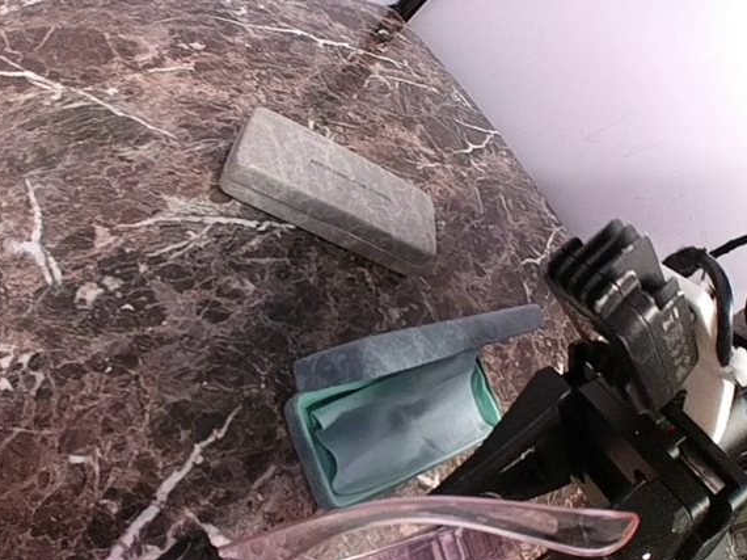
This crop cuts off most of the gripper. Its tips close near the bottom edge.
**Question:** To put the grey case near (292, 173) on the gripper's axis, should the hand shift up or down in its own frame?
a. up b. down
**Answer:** a.

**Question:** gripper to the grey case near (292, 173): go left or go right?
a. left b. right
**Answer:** a.

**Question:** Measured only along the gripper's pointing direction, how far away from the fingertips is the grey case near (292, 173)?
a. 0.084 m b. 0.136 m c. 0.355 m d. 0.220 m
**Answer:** d.

